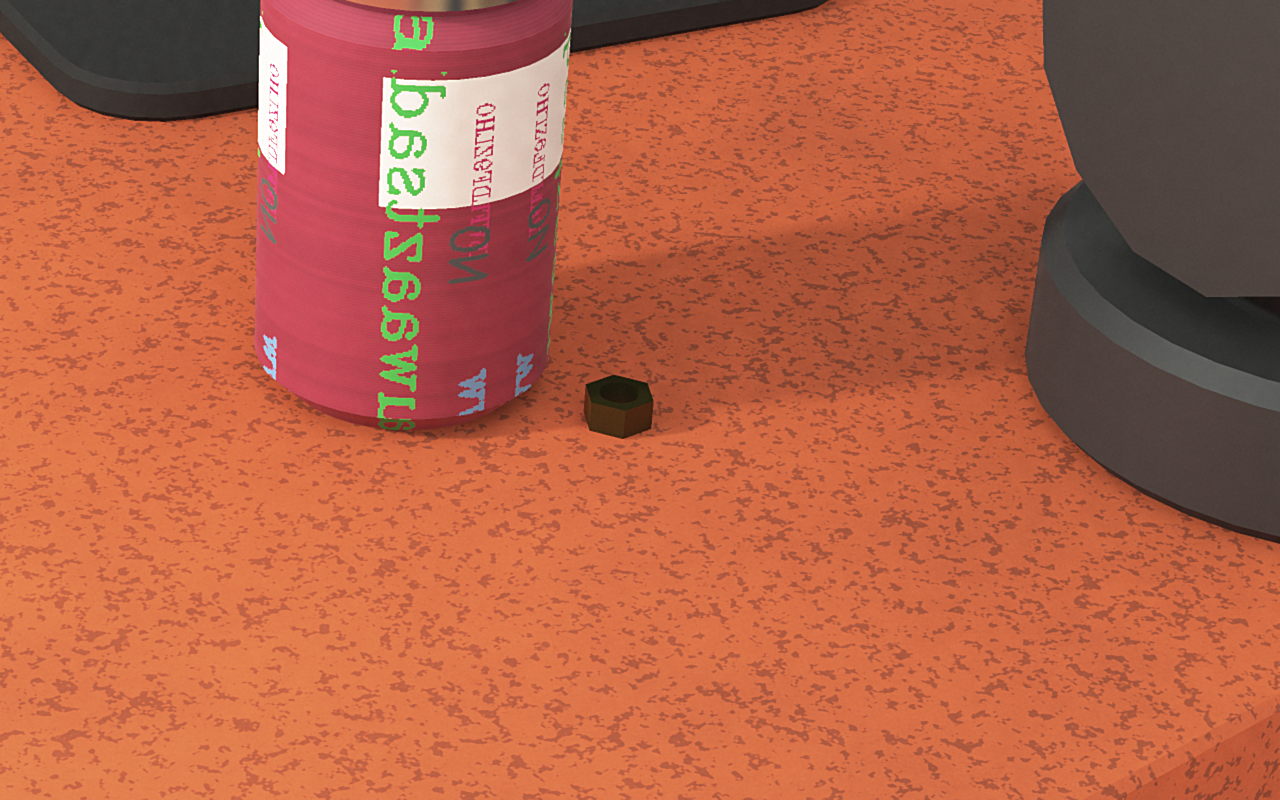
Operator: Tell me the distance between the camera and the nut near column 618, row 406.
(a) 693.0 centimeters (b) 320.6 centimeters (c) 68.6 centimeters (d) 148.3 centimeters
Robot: c
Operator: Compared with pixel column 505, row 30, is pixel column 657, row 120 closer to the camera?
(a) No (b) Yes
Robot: a
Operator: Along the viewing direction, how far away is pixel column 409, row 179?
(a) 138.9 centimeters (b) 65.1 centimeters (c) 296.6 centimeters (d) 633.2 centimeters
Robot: b
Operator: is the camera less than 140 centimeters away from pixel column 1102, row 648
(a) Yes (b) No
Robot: a
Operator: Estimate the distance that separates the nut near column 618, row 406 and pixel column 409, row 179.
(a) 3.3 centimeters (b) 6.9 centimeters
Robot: b
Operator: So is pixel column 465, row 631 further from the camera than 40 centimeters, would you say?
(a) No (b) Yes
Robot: b
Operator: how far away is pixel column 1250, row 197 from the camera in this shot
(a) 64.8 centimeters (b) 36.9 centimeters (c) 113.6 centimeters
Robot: a
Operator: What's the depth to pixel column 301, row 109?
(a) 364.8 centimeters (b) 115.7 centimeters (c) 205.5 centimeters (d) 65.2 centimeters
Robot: d
